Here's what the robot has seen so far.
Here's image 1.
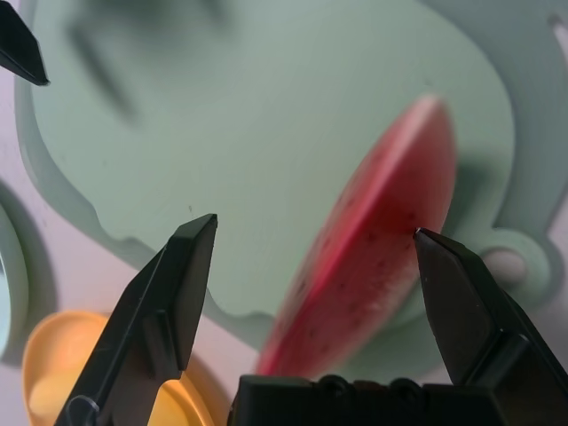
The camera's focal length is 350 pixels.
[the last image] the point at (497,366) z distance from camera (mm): 80
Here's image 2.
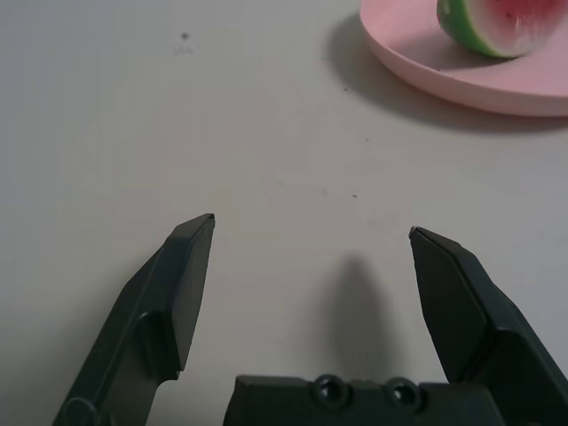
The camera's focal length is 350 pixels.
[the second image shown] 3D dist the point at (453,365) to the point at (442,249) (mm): 32
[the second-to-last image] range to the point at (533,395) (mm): 72
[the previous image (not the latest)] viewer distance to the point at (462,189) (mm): 152
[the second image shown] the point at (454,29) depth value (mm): 217
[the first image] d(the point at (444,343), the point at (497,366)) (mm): 20
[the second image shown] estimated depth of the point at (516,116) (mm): 197
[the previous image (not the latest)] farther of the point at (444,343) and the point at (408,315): point at (408,315)
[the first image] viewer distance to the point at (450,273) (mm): 99
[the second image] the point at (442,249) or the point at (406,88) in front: point at (442,249)
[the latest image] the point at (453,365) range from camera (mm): 93
